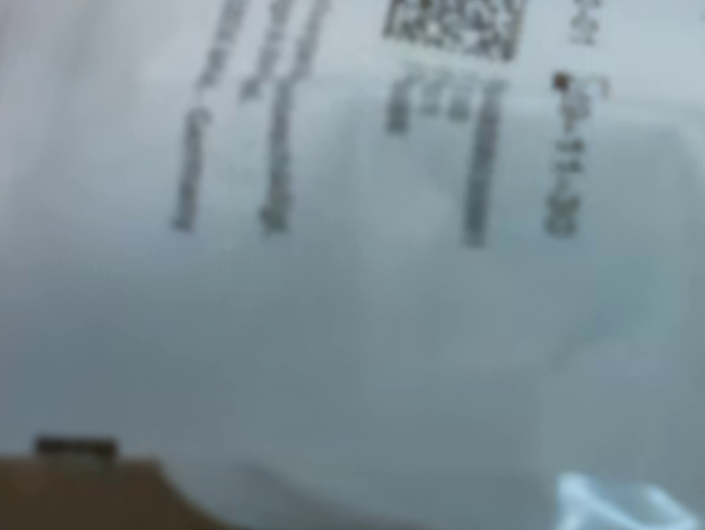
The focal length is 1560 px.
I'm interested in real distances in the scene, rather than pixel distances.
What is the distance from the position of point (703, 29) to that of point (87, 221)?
0.134 ft

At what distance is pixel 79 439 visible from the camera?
0.310ft

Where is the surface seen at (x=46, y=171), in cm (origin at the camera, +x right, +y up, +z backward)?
(-1.8, 0.6, -9.7)

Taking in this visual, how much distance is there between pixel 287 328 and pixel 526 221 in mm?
16

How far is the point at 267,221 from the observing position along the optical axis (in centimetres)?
9.4

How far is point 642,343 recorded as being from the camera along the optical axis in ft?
0.30

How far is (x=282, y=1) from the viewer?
0.10m

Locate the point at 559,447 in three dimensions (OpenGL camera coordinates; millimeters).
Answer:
(12, -11, -92)

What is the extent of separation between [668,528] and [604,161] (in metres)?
0.03

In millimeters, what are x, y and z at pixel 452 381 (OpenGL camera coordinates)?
(6, -7, -92)

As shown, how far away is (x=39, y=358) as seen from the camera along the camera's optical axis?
94 mm

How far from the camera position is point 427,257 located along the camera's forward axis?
94 millimetres

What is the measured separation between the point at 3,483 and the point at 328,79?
0.147 feet

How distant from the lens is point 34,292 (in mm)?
95

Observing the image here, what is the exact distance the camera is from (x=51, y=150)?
0.320ft

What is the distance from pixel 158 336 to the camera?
0.09m
